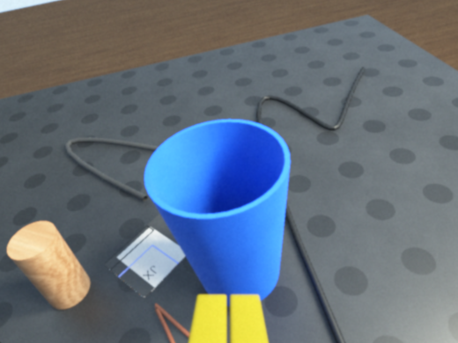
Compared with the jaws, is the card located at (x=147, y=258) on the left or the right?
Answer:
left
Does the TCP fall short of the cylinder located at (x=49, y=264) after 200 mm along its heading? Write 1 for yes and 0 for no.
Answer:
0
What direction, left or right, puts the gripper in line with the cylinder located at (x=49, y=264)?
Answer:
left
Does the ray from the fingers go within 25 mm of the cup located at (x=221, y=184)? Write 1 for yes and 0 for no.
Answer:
0
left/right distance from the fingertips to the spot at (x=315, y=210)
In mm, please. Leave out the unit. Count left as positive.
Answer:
-77
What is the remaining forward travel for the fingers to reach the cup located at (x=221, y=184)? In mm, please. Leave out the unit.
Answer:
187
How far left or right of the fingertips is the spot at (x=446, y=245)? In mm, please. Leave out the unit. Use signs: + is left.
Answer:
-167
